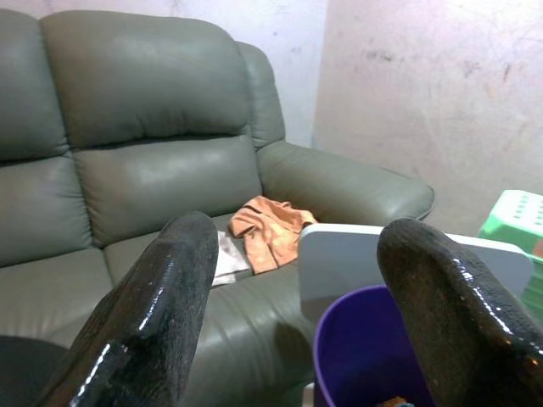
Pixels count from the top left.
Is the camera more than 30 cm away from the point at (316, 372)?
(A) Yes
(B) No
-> A
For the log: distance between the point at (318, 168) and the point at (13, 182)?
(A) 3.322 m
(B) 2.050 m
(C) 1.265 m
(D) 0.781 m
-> D
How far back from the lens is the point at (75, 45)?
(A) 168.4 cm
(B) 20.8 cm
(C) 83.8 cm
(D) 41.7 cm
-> C
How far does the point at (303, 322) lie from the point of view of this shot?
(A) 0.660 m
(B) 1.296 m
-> A
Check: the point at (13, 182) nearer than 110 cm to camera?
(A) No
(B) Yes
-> B
